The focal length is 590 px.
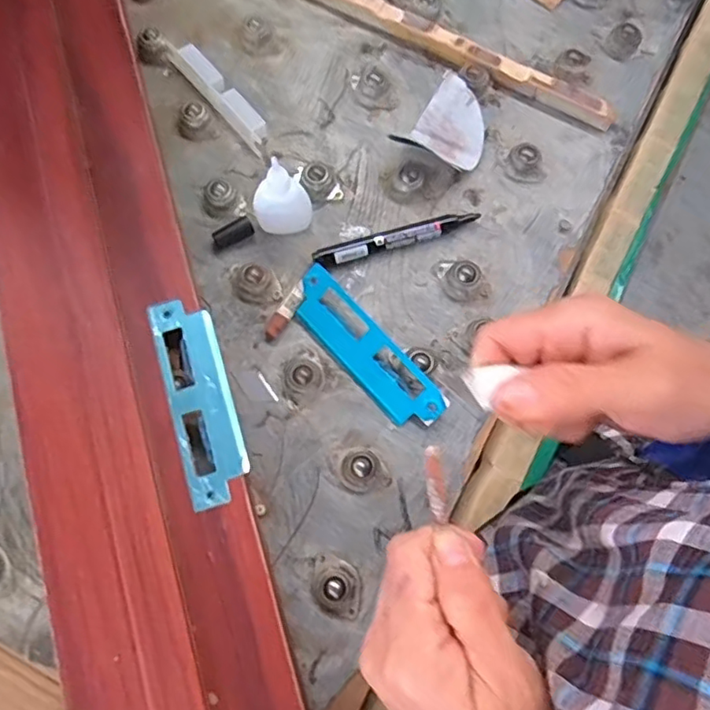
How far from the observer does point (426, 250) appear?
47.1 cm

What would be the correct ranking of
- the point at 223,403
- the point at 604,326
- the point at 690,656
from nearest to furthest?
the point at 690,656
the point at 604,326
the point at 223,403

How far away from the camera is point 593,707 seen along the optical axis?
0.17 metres

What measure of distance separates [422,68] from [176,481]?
0.40 metres

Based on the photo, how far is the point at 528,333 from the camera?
9.36 inches

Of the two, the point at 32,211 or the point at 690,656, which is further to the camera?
the point at 32,211

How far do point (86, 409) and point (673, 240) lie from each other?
148.3 centimetres

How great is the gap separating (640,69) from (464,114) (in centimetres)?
17.5

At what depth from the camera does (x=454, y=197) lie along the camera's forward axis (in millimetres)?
485

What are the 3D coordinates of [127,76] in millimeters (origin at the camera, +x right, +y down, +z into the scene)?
(-175, -214, 454)

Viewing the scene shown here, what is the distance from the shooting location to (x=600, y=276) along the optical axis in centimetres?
48.5

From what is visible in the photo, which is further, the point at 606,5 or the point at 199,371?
the point at 606,5

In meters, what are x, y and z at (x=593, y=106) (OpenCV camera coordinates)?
(0.202, -0.210, 0.499)

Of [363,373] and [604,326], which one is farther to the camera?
[363,373]

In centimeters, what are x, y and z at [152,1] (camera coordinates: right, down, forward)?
(-18.1, -31.6, 52.8)

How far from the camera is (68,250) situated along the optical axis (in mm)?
417

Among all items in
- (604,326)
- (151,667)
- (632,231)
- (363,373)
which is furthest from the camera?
(632,231)

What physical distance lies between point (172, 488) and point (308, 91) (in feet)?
1.15

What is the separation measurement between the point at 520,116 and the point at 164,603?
46.8 centimetres

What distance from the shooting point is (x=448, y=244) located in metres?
0.47

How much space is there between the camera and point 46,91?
448 millimetres

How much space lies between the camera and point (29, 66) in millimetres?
456
